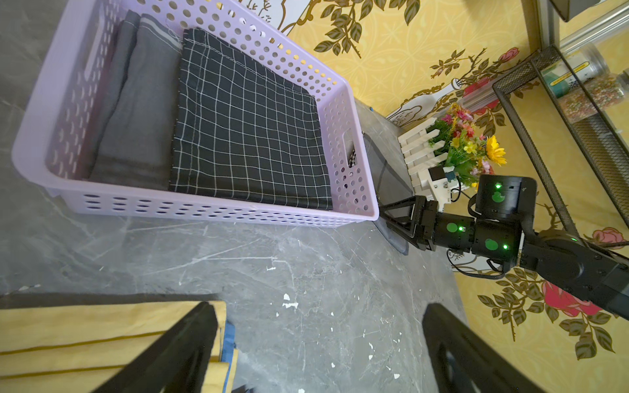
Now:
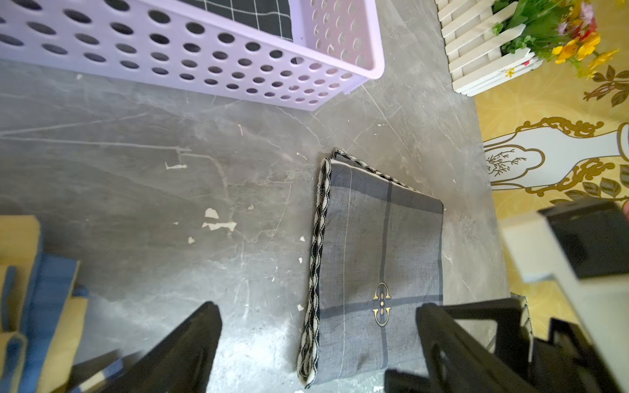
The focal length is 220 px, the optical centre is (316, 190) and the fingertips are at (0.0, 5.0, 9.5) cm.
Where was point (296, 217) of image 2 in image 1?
[328, 298]
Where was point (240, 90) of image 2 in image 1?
[303, 223]
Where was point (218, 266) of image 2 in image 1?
[290, 332]
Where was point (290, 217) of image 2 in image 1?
[325, 299]
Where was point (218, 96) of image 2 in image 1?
[288, 225]
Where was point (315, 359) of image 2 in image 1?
out of view
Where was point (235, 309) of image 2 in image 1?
[298, 363]
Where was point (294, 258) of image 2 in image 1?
[328, 328]
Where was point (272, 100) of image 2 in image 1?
[315, 225]
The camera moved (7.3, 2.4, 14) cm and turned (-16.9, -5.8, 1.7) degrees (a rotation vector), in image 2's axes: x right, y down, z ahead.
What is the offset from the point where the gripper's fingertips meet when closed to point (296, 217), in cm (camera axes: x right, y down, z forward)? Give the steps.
Same point in image 1: (328, 298)
Lens distortion: small
Without the rotation = (328, 298) rotated by (16.9, 5.8, -1.7) degrees = (351, 226)
Shift in x = 351 - 296 = 55 px
Pixels from centre = 351 - 316 = 35 px
Depth = (focal length * move right - pixels from centre * move ahead) / shift = (220 * 7.3 - 35 * 14) / 55 = (1606 - 490) / 55 = 1116 / 55 = 20.3 cm
Right of the camera ~ -1.9 cm
Down from the camera ~ 2.3 cm
From the fingertips = (right, down, depth) - fingertips = (-1.9, 2.3, 20.3) - (0.0, 5.0, 9.5) = (-1.9, -2.7, 10.8) cm
Would the fingertips close on that exact spot? no
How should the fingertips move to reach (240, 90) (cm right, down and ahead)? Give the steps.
Same point in image 1: (303, 223)
Lens distortion: small
Without the rotation = (303, 223) rotated by (16.9, 5.8, -1.7) degrees = (325, 158)
Shift in x = 325 - 240 = 85 px
Pixels from centre = 325 - 316 = 9 px
Depth = (focal length * move right - pixels from centre * move ahead) / shift = (220 * 7.3 - 9 * 14) / 85 = (1606 - 126) / 85 = 1480 / 85 = 17.4 cm
Right of the camera ~ -6.0 cm
Down from the camera ~ -7.5 cm
From the fingertips = (right, down, depth) - fingertips = (-6.0, -7.5, 17.4) - (0.0, 5.0, 9.5) = (-6.0, -12.5, 7.9) cm
Would the fingertips close on that exact spot? no
